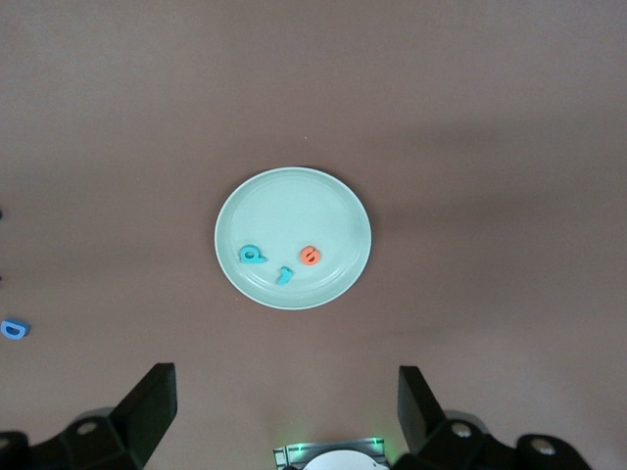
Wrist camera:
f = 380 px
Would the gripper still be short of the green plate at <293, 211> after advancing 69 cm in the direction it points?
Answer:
No.
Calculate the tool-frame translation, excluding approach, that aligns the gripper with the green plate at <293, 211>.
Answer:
Left 1.5 cm / up 5.4 cm.
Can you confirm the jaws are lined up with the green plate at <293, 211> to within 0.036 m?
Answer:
No.
